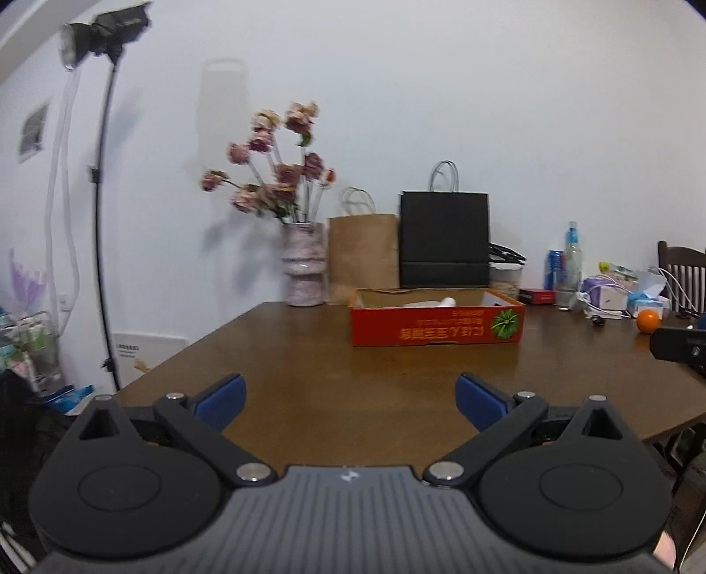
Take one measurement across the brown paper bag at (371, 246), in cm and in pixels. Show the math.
Physical span ≈ 20.5 cm
Edges: (328, 247), (397, 246)
Span in pixels = √((397 − 328)² + (247 − 246)²) = 69 px
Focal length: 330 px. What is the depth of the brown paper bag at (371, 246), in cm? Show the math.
Distance from the camera = focal length × physical span / span in pixels = 330 × 20.5 / 69 = 98.0 cm
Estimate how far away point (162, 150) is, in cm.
101.3
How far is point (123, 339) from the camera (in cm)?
114.8
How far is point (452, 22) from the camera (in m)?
0.835
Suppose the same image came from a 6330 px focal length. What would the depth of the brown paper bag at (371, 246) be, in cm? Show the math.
Distance from the camera = focal length × physical span / span in pixels = 6330 × 20.5 / 69 = 1880.7 cm
